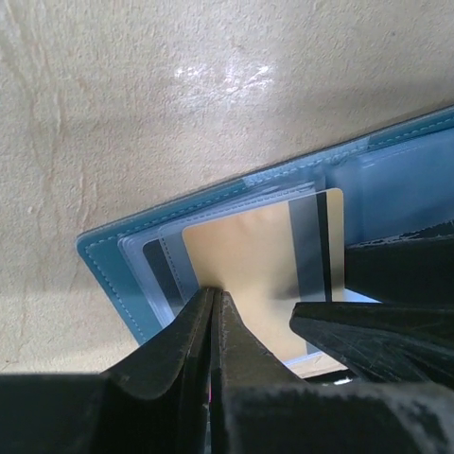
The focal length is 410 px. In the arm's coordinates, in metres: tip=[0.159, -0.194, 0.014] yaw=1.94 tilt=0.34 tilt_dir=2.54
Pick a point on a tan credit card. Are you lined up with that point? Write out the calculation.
Tan credit card: at (266, 251)
Where the gripper would land: (206, 276)
Offset right in the picture ≈ 0.021 m
Offset up in the picture ≈ 0.015 m
Picture right, in the arm's axes = (cos(yaw), sin(yaw)) = (cos(1.94), sin(1.94)) = (-0.361, 0.933)
Picture up, in the arm's axes = (-sin(yaw), cos(yaw)) = (-0.933, -0.361)
Move = offset right * picture right + offset up * picture up = 0.021 * (-0.361, 0.933) + 0.015 * (-0.933, -0.361) = (-0.022, 0.014) m
Target = tip + move = (0.159, -0.194) + (-0.022, 0.014) = (0.137, -0.180) m
Distance to move = sqrt((-0.022)^2 + 0.014^2) = 0.026 m
Lined up (within 0.02 m)? 0.026 >= 0.02, so no
